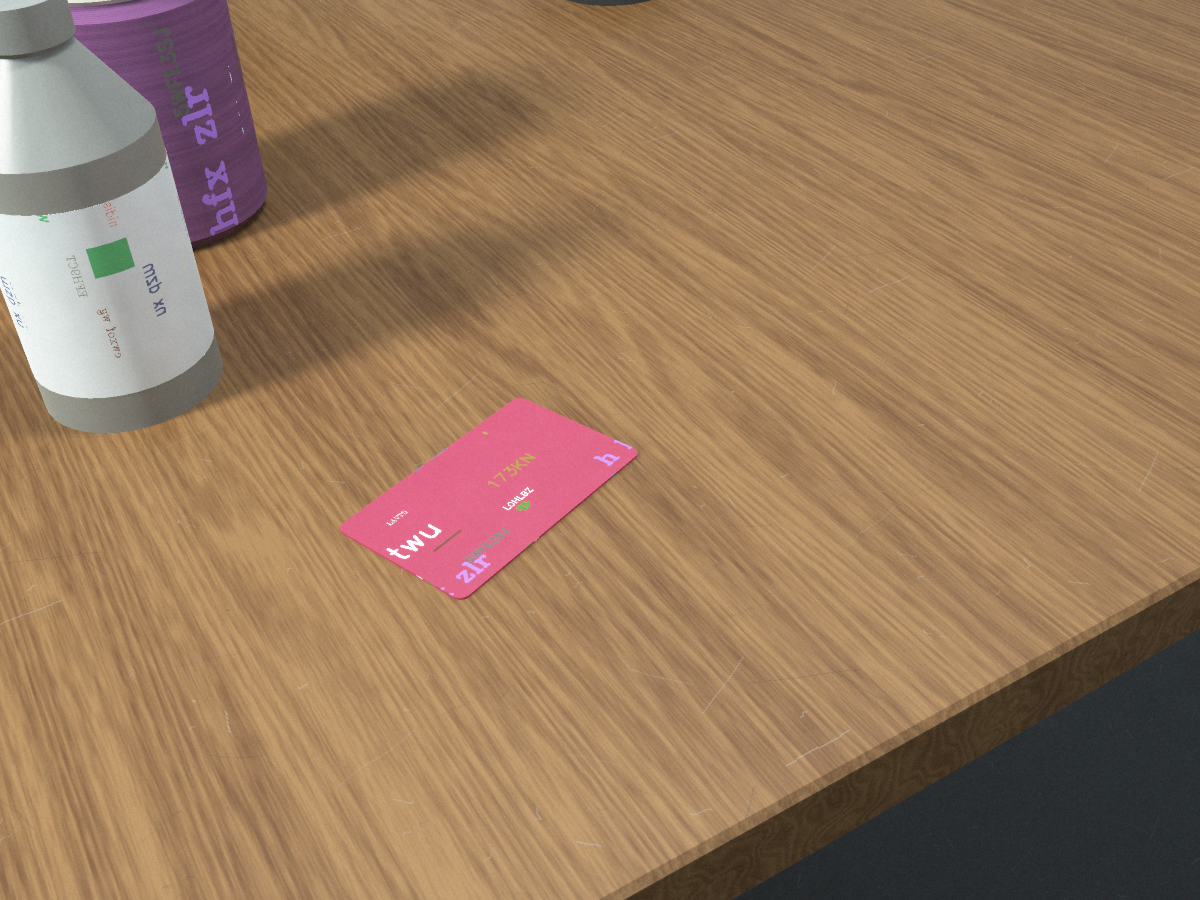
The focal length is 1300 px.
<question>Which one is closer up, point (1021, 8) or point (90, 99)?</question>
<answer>point (90, 99)</answer>
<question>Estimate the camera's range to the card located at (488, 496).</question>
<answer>~41.4 centimetres</answer>
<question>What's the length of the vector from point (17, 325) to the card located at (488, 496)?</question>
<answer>~17.0 centimetres</answer>
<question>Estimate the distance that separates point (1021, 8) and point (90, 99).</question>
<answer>~53.3 centimetres</answer>
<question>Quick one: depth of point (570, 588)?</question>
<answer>~38.1 centimetres</answer>
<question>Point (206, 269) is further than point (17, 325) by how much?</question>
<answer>~10.2 centimetres</answer>
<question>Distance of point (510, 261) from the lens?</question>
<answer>~53.2 centimetres</answer>
